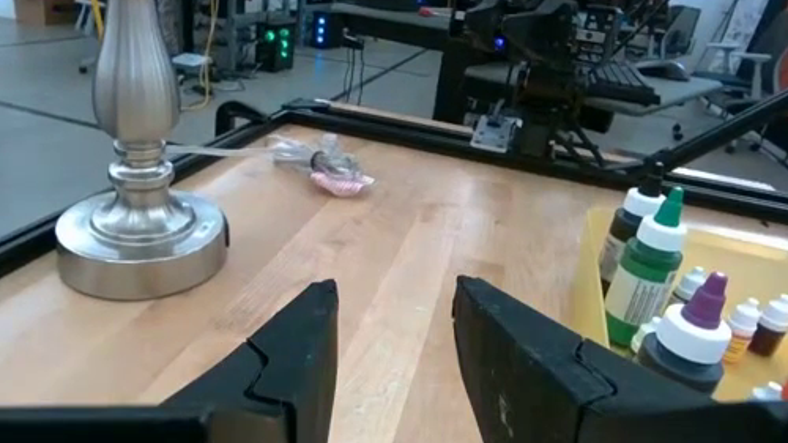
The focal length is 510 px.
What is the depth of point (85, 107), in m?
3.370
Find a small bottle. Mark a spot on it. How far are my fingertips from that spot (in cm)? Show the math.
Where the fingertips would meet: pixel (392, 291), depth: about 11.0 cm
Small bottle: pixel (776, 317), depth: about 36.0 cm
Forward = object depth - fingertip depth = 36.0 - 11.0 = 25.0 cm
Right of the fingertips: about 29.8 cm
Down from the fingertips: about 6.3 cm
Total distance = sqrt(forward^2 + right^2 + down^2) = sqrt(25.0^2 + 29.8^2 + 6.3^2) = 39.4 cm
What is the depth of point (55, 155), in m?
2.611
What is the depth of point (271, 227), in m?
0.485
